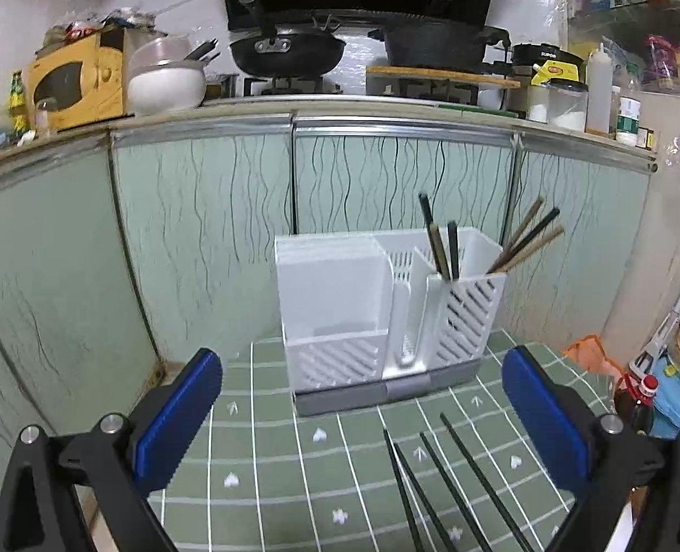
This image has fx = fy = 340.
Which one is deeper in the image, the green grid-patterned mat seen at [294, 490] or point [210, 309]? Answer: Point [210, 309], it's more distant.
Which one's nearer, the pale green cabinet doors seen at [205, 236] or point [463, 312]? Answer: The closer one is point [463, 312].
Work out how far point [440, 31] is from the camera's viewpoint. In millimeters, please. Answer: Somewhere near 663 mm.
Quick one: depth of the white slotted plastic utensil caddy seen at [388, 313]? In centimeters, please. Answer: I'd say 33.2 cm.
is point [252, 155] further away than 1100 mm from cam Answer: no
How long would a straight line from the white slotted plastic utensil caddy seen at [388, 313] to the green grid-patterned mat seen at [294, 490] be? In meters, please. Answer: I get 0.202 m.
